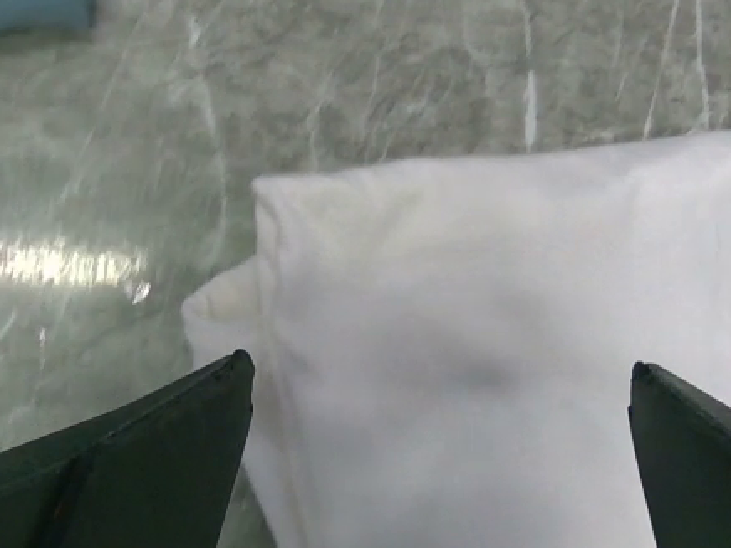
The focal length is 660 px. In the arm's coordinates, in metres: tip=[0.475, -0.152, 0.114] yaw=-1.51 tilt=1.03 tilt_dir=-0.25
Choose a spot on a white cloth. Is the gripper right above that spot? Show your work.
White cloth: pixel (443, 317)
Spot straight below the gripper: (338, 361)
Gap right in the image ≈ 0.036 m
Gap up in the image ≈ 0.016 m
Image right, in the arm's axes = (cos(yaw), sin(yaw)) = (cos(-1.51), sin(-1.51)) = (0.061, -0.998)
Image up, in the arm's axes = (-sin(yaw), cos(yaw)) = (0.998, 0.061)
Move = gap right * image right + gap up * image up = 0.036 * (0.061, -0.998) + 0.016 * (0.998, 0.061) = (0.018, -0.035) m
Target = tip + move = (0.475, -0.152) + (0.018, -0.035) = (0.493, -0.187) m
Length of the move = sqrt(0.018^2 + (-0.035)^2) = 0.039 m
Lined up (within 0.02 m)? 0.039 >= 0.02, so no
